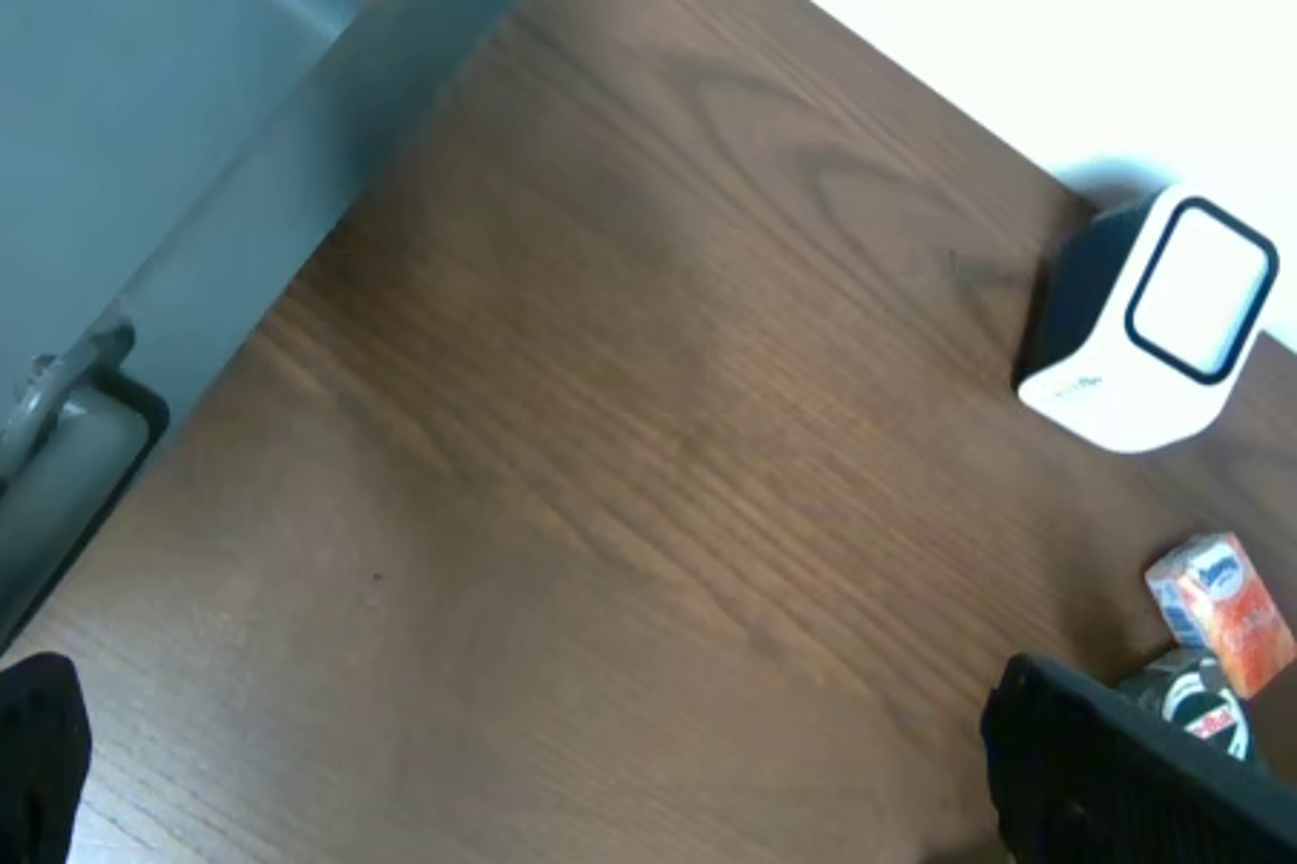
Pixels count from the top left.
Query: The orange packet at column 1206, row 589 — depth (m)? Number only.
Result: 0.490
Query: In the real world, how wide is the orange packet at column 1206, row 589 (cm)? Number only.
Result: 5.5
